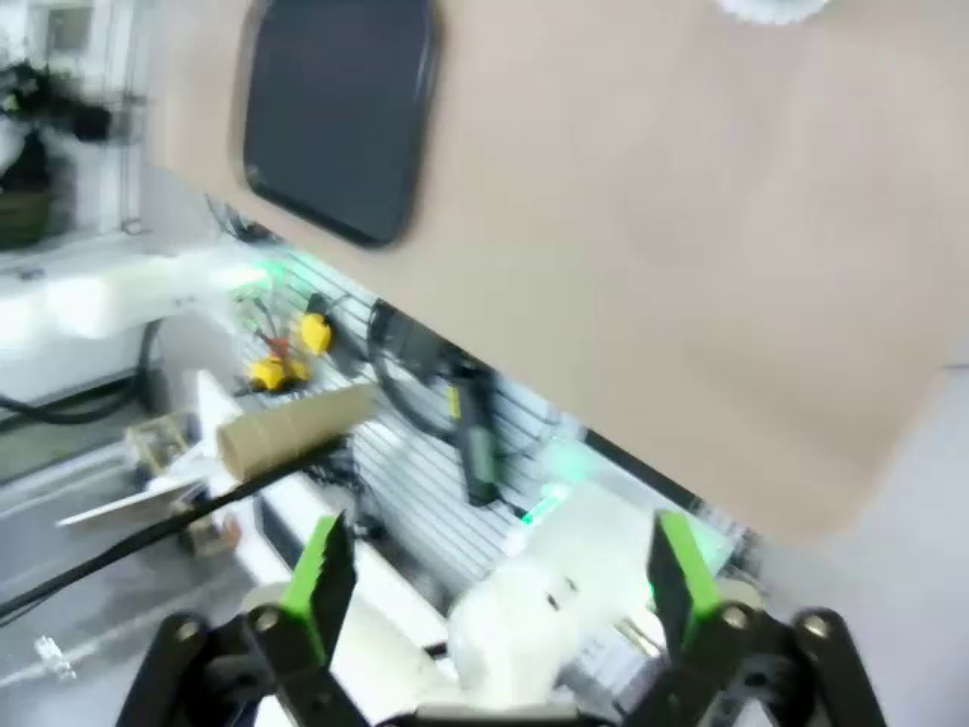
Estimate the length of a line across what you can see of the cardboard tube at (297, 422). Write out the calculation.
True size ≈ 7.5 cm
Endpoints: (289, 403), (310, 450)
Size in the image = √((310 - 289)² + (450 - 403)²) = 51 px
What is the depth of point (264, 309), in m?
0.937
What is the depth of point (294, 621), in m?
0.093
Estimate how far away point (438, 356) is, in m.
0.724
